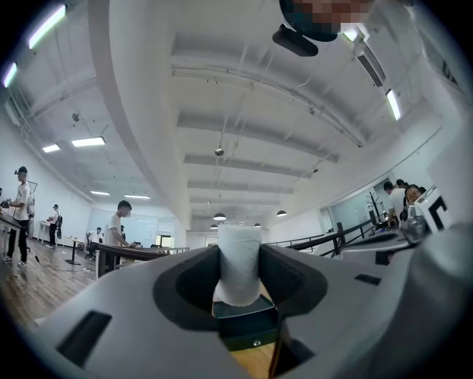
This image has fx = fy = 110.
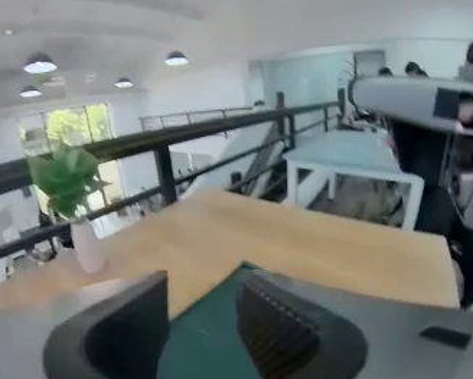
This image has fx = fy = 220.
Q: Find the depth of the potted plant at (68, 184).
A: 0.3 metres.
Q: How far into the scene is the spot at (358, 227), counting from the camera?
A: 0.6 metres.
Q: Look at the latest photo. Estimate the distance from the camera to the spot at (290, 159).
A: 1.4 metres.
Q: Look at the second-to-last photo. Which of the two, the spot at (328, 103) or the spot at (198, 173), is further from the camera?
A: The spot at (198, 173).
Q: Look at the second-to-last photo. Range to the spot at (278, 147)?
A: 3.3 metres.
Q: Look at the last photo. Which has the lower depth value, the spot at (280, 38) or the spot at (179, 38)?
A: The spot at (280, 38).
